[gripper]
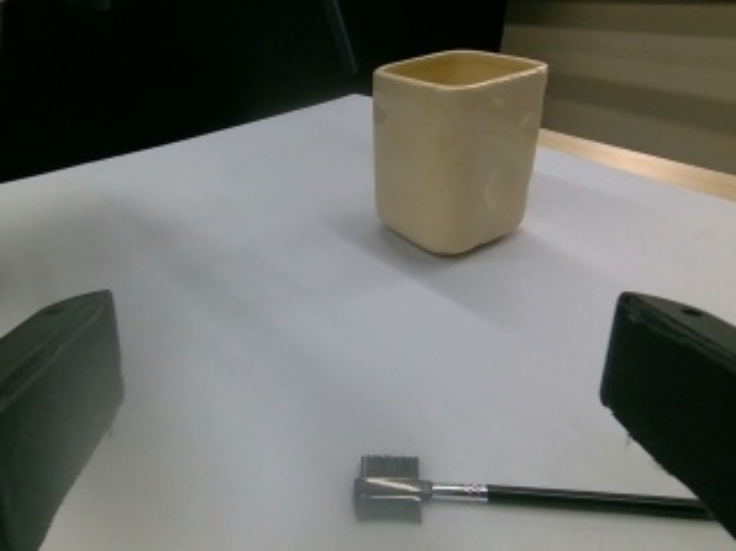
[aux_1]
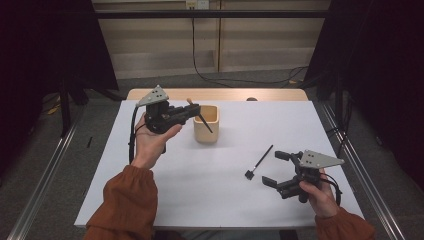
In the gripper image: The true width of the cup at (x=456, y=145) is 9.9 cm.
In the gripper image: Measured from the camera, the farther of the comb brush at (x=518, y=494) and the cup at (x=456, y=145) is the cup.
